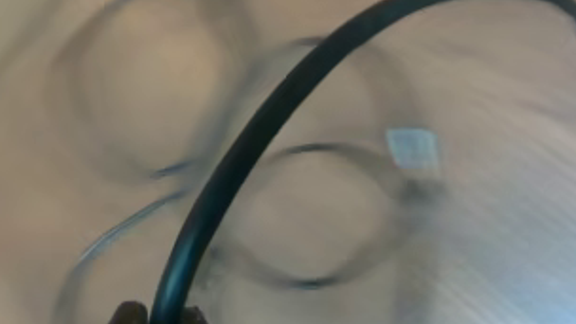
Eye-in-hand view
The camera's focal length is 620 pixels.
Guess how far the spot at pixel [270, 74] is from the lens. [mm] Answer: 509 millimeters.
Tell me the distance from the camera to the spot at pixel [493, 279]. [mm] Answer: 452 millimeters.
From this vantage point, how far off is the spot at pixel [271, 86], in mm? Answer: 506 millimeters.
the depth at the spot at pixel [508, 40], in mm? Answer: 482 millimeters.
